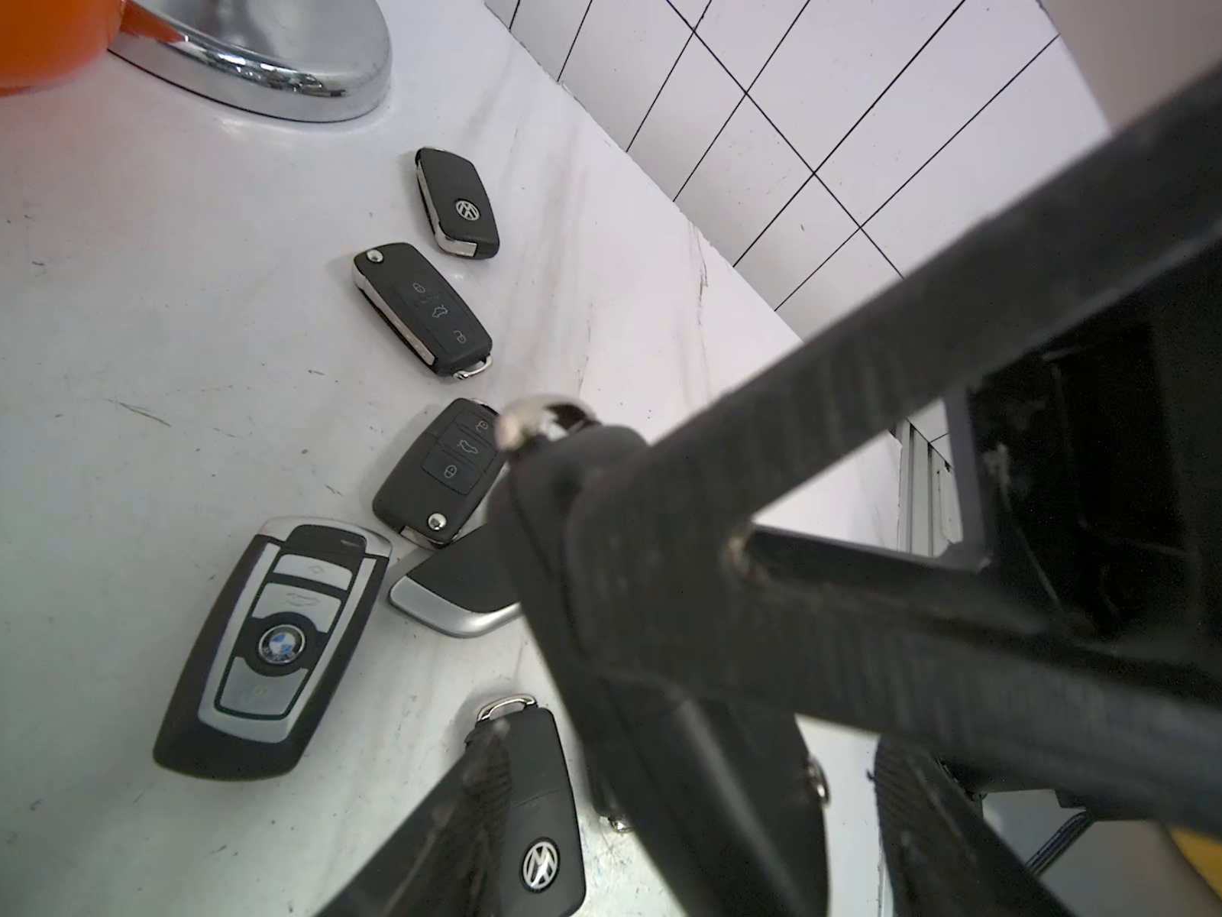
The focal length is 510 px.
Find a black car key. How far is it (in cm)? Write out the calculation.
Position in the image: (416, 300)
Endpoints: (396, 332), (451, 286)
Span in pixels = sqrt((451 - 396)**2 + (332 - 286)**2) = 72 px
Real span ~ 3.4 cm
Depth = focal length * real span / span in pixels = 510 * 3.4 / 72 = 24.1 cm
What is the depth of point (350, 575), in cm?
17.2
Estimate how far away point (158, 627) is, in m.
0.151
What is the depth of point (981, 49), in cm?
36.7
